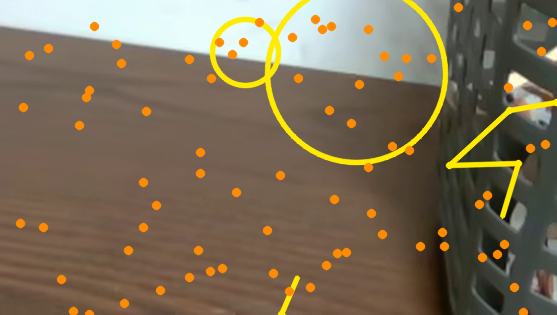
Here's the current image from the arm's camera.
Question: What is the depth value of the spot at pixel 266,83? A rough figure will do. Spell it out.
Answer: fifty-eight centimetres

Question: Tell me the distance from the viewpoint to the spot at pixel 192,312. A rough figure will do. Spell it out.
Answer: thirty-three centimetres

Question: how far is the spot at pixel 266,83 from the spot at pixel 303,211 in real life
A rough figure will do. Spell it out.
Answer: twenty centimetres

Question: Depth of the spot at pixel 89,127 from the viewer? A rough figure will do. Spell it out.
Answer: forty-nine centimetres

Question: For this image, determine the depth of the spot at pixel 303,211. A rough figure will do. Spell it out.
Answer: forty-one centimetres

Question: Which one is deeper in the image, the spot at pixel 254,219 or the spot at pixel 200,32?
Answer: the spot at pixel 200,32

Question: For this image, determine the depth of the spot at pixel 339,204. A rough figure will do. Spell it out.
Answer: forty-two centimetres

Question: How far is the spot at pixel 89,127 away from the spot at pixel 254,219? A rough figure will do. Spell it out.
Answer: seventeen centimetres

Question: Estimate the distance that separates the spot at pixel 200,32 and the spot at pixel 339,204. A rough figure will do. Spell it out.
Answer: twenty-eight centimetres

